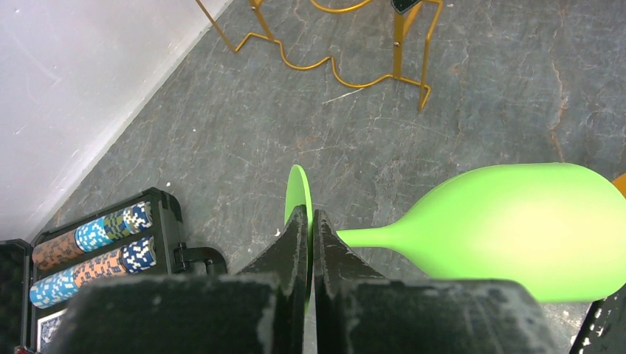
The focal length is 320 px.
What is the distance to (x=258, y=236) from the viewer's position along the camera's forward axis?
44.6 cm

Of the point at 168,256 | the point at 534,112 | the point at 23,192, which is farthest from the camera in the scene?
the point at 23,192

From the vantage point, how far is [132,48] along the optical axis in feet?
1.767

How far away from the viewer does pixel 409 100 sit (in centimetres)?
47.0

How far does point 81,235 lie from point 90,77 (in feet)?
0.848

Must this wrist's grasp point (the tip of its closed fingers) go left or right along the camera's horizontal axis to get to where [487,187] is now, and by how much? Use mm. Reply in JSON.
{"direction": "right", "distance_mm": 89}

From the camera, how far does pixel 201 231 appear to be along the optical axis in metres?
0.467

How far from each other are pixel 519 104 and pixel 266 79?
1.254 ft

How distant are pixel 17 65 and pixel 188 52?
247 millimetres

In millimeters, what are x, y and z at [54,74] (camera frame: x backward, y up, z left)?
(-467, 154, 390)

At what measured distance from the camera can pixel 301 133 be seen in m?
0.487

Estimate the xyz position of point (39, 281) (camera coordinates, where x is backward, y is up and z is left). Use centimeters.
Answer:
(-41.9, -13.7, 36.9)

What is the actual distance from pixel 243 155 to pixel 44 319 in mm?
333

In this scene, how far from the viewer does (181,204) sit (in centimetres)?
48.8

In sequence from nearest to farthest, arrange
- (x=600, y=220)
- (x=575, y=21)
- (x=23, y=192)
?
(x=600, y=220) < (x=575, y=21) < (x=23, y=192)

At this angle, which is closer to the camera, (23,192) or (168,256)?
(168,256)

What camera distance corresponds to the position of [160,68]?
0.589m

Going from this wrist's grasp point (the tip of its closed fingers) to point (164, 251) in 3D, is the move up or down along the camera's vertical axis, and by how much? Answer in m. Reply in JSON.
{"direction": "down", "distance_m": 0.075}

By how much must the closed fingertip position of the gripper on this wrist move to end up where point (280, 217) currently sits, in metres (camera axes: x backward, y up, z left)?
(-0.301, -0.037, 0.052)

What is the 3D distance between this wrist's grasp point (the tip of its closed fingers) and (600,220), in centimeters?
13.9

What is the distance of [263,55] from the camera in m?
0.554

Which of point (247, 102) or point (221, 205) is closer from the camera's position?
point (221, 205)

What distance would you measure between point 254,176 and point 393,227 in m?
0.340

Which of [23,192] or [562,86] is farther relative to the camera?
[23,192]

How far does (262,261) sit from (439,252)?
10.5cm

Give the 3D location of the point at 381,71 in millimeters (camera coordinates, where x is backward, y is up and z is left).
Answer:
(-497, 166, -98)

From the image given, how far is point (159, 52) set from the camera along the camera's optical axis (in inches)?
22.81
